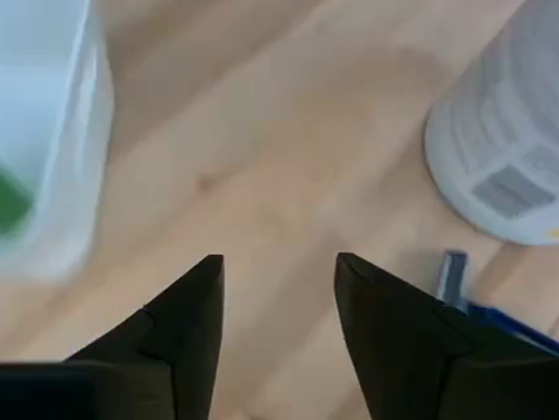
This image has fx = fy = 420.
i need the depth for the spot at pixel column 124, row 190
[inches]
About 8.5 inches

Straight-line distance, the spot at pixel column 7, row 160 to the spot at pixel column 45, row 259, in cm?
About 8.3 centimetres

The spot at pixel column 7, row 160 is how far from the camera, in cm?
About 20.8 centimetres

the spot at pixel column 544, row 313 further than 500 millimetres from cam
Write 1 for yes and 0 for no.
0

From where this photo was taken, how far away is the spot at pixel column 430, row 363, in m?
About 0.067 metres

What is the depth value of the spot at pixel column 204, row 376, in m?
About 0.080 metres

